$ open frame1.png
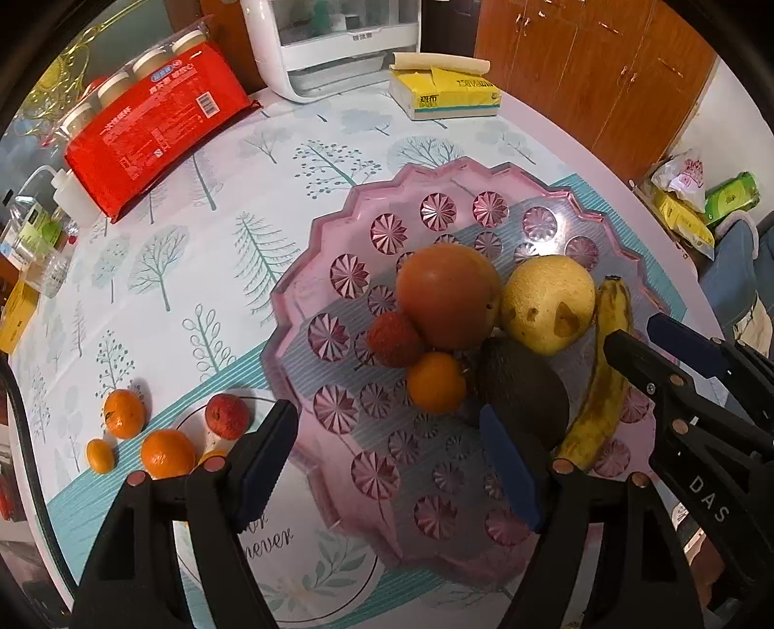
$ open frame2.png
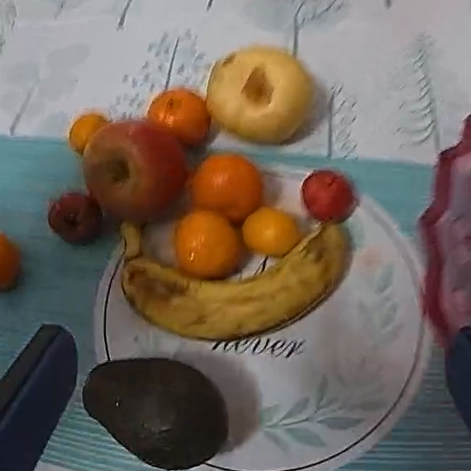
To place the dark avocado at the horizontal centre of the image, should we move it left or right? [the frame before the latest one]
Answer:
left
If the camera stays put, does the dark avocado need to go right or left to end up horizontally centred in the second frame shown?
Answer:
right
